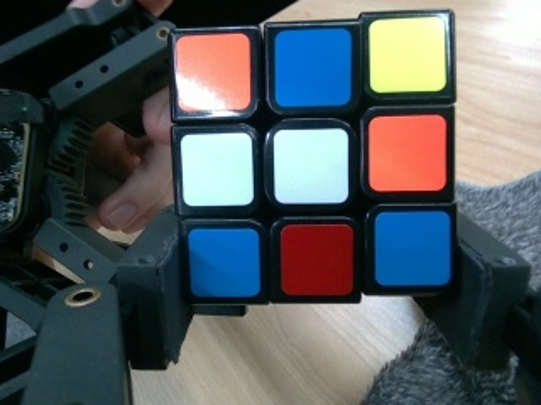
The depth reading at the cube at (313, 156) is 7.5cm.
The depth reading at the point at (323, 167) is 7.5cm.
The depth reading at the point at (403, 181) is 7.5cm.
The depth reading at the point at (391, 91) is 7.3cm.
